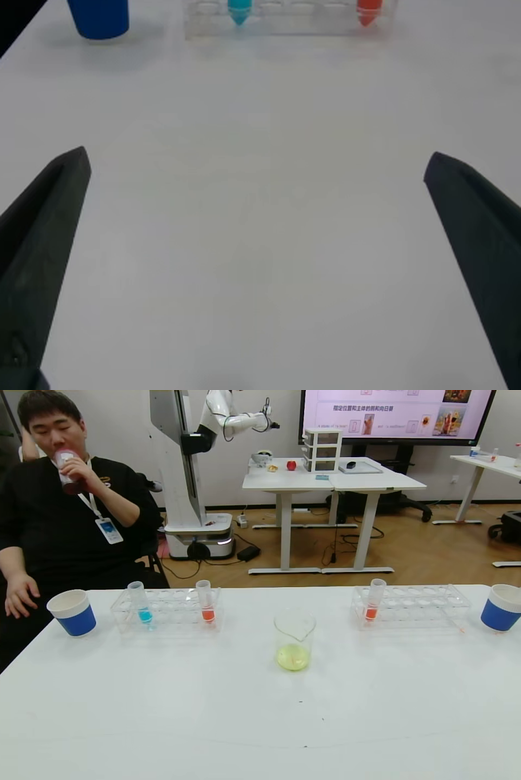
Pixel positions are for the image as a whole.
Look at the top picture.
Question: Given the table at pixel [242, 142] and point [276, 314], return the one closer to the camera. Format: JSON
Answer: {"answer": "point [276, 314]"}

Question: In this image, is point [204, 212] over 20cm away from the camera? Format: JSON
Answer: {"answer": true}

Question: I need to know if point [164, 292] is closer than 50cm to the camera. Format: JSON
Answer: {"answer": true}

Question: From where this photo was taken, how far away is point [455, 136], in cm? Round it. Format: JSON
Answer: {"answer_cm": 38}

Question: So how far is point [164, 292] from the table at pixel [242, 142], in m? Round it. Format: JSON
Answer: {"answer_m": 0.15}

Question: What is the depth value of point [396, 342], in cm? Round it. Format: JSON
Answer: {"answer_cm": 24}

